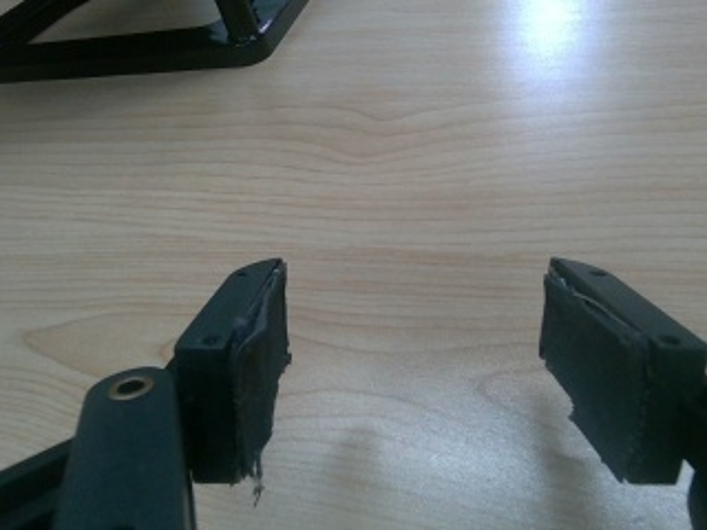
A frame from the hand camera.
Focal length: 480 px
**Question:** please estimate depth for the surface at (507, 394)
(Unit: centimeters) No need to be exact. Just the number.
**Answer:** 12

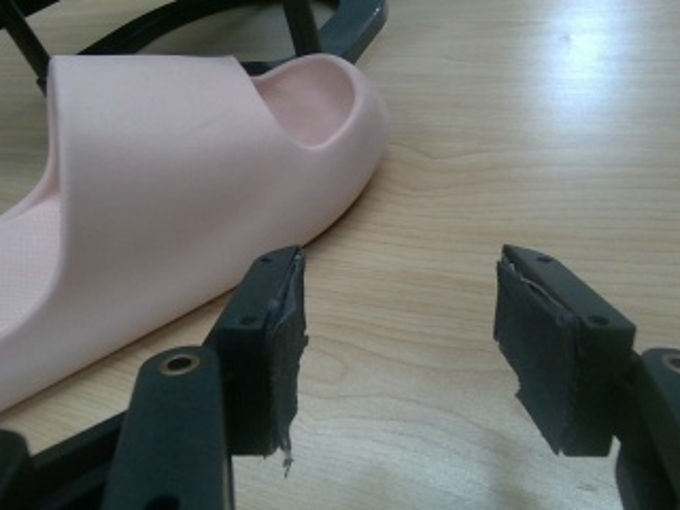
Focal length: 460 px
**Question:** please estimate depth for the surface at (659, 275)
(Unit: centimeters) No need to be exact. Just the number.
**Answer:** 15

